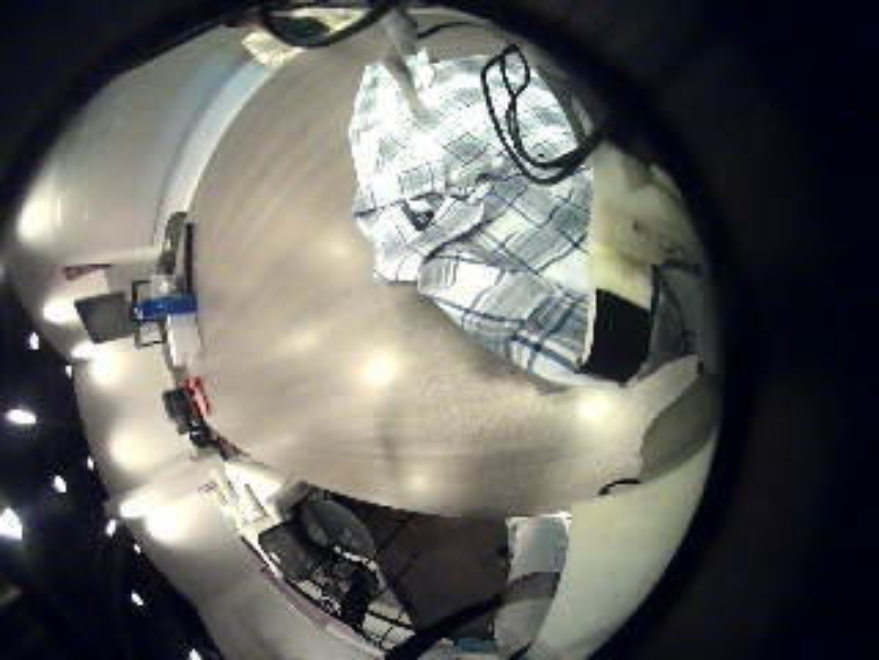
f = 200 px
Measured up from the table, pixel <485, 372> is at 0 millimeters.
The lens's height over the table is 202 millimeters.
